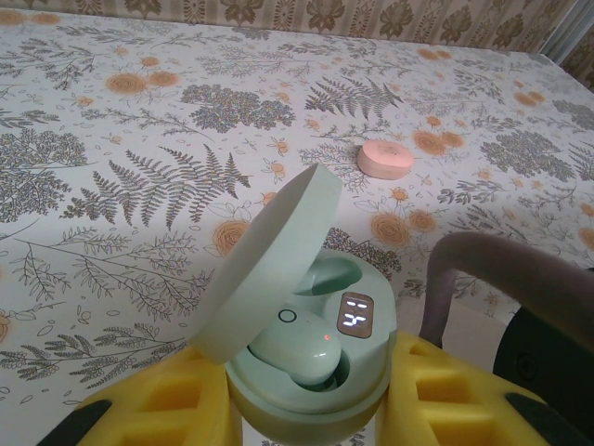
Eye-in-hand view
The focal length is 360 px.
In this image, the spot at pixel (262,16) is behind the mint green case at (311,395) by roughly 50.9 cm.
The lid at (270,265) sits 6.2 cm from the camera.
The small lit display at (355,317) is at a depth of 8.8 cm.
